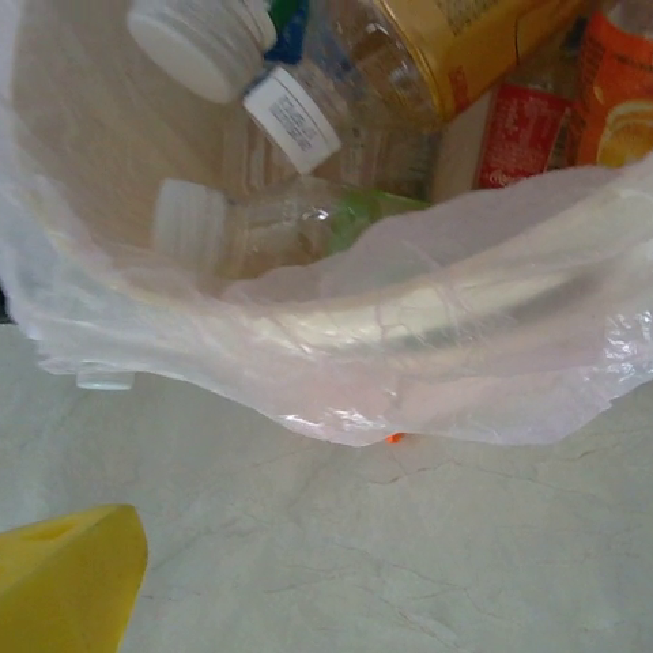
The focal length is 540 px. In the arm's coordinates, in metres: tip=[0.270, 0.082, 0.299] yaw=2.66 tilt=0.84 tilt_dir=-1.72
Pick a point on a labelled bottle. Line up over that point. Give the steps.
Labelled bottle: pixel (208, 44)
Where the gripper would land: (562, 513)
Error right in the image ≈ -0.070 m
Error up in the image ≈ 0.146 m
Image right, in the arm's axes = (cos(yaw), sin(yaw)) = (cos(2.66), sin(2.66)) = (-0.886, 0.463)
Image up, in the arm's axes = (-sin(yaw), cos(yaw)) = (-0.463, -0.886)
Move = error right * image right + error up * image up = -0.070 * (-0.886, 0.463) + 0.146 * (-0.463, -0.886) = (-0.006, -0.162) m
Goal = tip + move = (0.270, 0.082) + (-0.006, -0.162) = (0.264, -0.080) m
Distance to move = sqrt((-0.006)^2 + (-0.162)^2) = 0.162 m
Lined up already (within 0.02 m)? 0.162 >= 0.02, so no
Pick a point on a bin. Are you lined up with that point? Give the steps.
Bin: pixel (493, 316)
Where the gripper would land: (562, 513)
Error right in the image ≈ 0.018 m (measured parallel to the ground, though from here the point appears left of the landing spot)
Error up in the image ≈ 0.037 m
Image right, in the arm's axes = (cos(yaw), sin(yaw)) = (cos(2.66), sin(2.66)) = (-0.886, 0.463)
Image up, in the arm's axes = (-sin(yaw), cos(yaw)) = (-0.463, -0.886)
Move = error right * image right + error up * image up = 0.018 * (-0.886, 0.463) + 0.037 * (-0.463, -0.886) = (-0.033, -0.024) m
Goal = tip + move = (0.270, 0.082) + (-0.033, -0.024) = (0.237, 0.058) m
Distance to move = sqrt((-0.033)^2 + (-0.024)^2) = 0.041 m
Lined up (within 0.02 m)? 0.041 >= 0.02, so no
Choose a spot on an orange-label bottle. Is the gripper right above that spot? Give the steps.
Orange-label bottle: pixel (641, 82)
Where the gripper would land: (562, 513)
Error right in the image ≈ 0.059 m
Error up in the image ≈ 0.130 m
Image right, in the arm's axes = (cos(yaw), sin(yaw)) = (cos(2.66), sin(2.66)) = (-0.886, 0.463)
Image up, in the arm's axes = (-sin(yaw), cos(yaw)) = (-0.463, -0.886)
Move = error right * image right + error up * image up = 0.059 * (-0.886, 0.463) + 0.130 * (-0.463, -0.886) = (-0.112, -0.088) m
Goal = tip + move = (0.270, 0.082) + (-0.112, -0.088) = (0.158, -0.006) m
Distance to move = sqrt((-0.112)^2 + (-0.088)^2) = 0.142 m
Lined up (within 0.02 m)? 0.142 >= 0.02, so no
